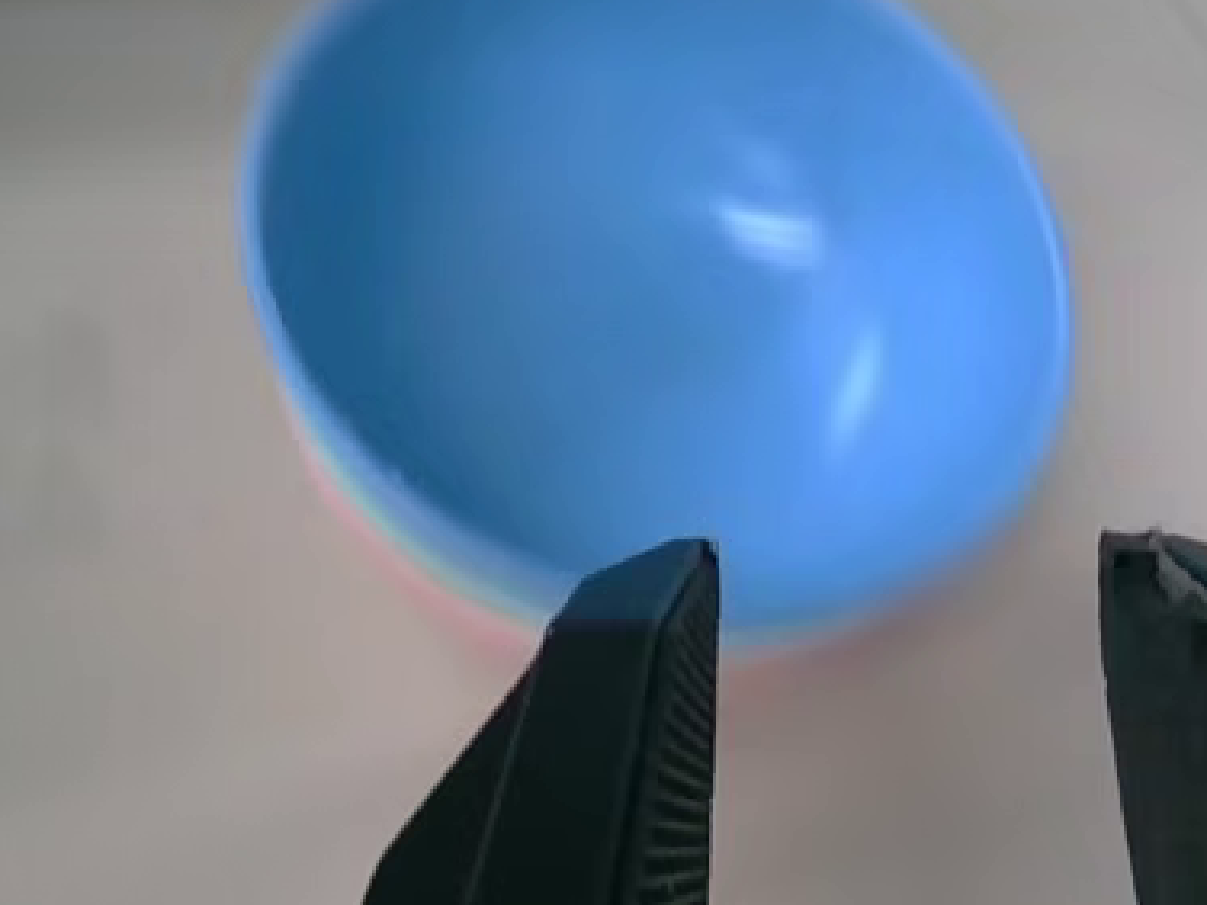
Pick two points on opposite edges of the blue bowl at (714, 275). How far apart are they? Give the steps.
Actual size ≈ 14.5 cm
Opposite edges: (240, 211), (1071, 324)
Size in pixels = √((1071 − 240)² + (324 − 211)²) = 839 px
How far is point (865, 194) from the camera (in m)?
0.266
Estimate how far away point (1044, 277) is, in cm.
24.3
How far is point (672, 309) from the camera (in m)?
0.265
